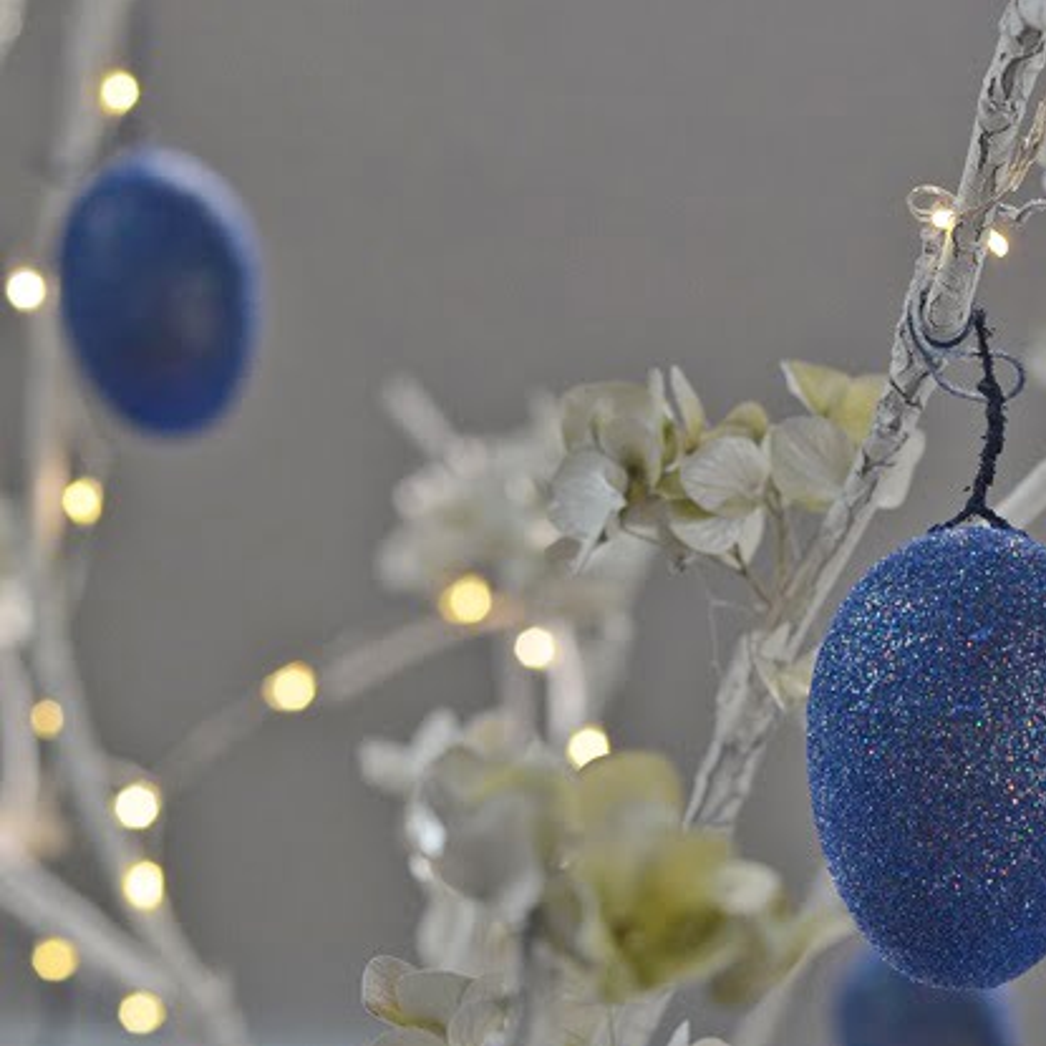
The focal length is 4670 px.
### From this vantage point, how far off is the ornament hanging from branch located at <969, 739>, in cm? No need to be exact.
55 cm

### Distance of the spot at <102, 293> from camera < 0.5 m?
no

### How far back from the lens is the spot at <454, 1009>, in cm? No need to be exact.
55 cm

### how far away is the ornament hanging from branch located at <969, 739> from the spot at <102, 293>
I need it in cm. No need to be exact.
39 cm

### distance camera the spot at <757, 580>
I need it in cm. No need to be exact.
61 cm

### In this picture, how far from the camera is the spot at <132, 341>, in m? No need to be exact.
0.90 m

